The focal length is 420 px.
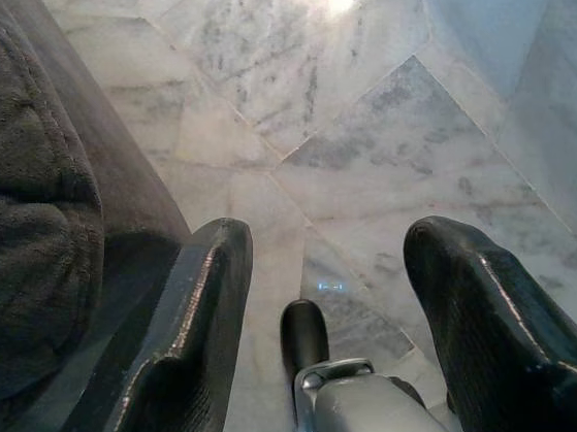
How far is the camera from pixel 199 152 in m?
0.678

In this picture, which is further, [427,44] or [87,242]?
[427,44]

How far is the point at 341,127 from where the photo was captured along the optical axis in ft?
2.241

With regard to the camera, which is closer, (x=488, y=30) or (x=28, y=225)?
(x=28, y=225)

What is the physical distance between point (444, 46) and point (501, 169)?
0.227 m

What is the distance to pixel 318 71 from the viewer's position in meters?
0.688

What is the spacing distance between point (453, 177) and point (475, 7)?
0.298m

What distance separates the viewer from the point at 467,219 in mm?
680

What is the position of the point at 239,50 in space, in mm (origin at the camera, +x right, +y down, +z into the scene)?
(-80, -273, 690)

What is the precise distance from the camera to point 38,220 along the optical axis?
0.137 metres

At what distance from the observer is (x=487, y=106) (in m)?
0.689

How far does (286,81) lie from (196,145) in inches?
7.06

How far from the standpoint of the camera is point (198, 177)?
67.5 cm

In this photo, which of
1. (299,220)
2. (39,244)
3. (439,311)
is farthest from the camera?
(299,220)

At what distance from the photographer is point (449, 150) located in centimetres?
68.4

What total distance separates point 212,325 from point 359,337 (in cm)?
63.1

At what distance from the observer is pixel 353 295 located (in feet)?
2.180

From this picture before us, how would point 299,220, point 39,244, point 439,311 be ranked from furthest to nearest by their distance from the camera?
point 299,220, point 39,244, point 439,311

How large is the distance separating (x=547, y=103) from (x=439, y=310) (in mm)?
762

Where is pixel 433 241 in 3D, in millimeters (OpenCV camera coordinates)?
(30, 5, 88)

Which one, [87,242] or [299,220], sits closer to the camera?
[87,242]

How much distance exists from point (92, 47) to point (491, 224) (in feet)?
2.341

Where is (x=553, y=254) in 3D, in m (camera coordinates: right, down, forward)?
(0.438, 0.063, 0.679)
